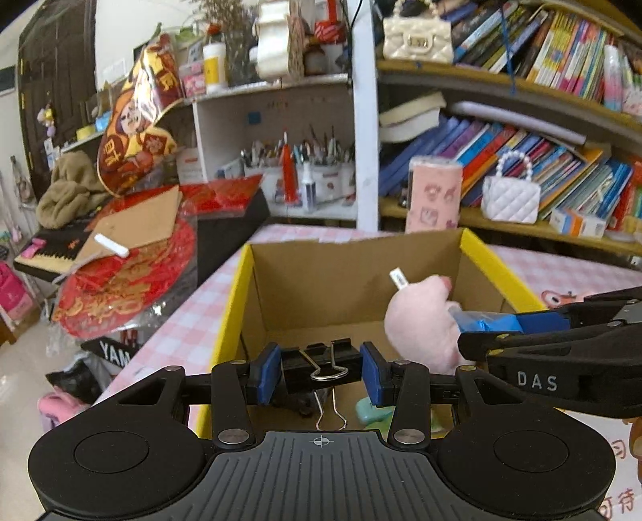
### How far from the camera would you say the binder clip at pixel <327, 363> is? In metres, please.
0.132

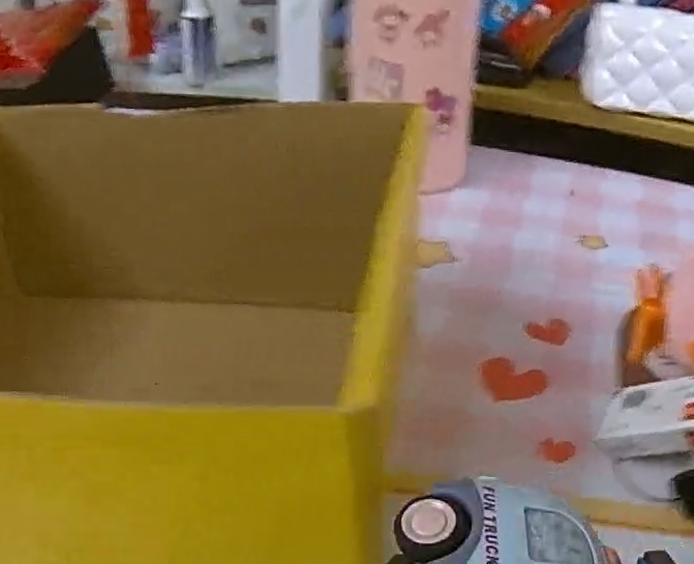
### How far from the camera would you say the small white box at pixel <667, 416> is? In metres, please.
0.288

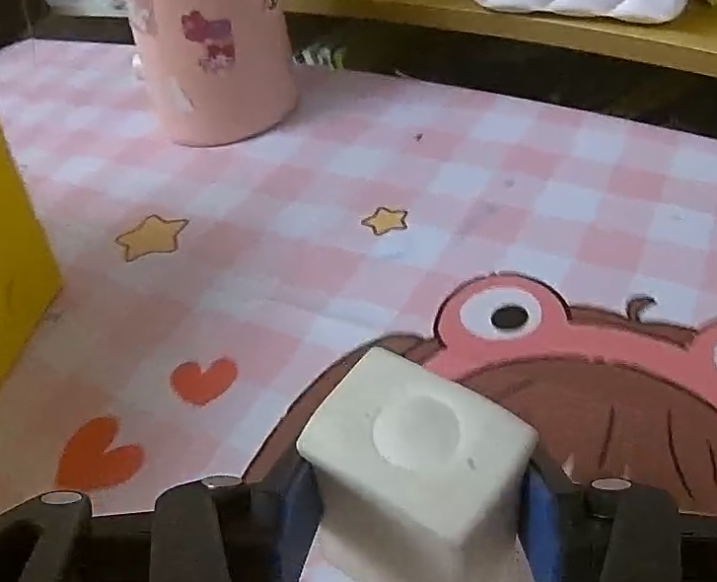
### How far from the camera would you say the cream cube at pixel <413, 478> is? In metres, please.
0.115

